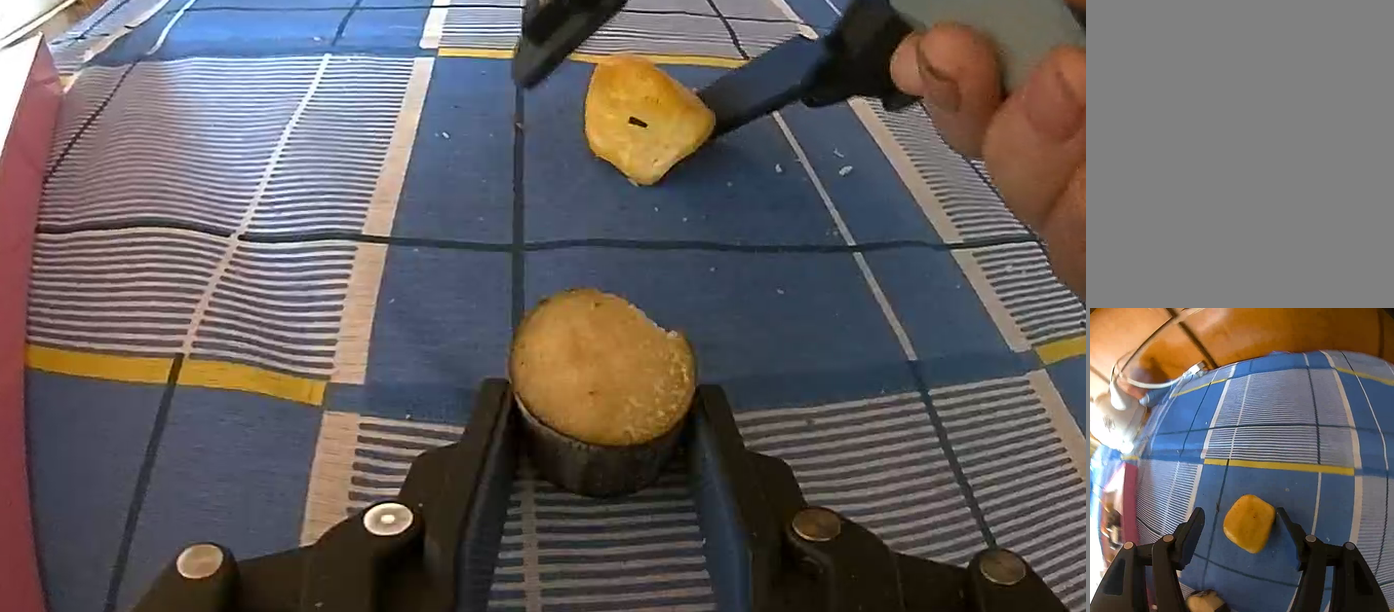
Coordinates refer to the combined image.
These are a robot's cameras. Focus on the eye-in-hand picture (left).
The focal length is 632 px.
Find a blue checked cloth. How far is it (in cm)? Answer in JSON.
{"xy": [245, 300], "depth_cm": 13.4}
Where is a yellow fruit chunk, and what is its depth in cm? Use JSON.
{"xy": [645, 122], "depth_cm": 17.7}
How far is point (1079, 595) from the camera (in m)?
0.089
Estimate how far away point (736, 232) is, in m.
0.173
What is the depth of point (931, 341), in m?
0.146
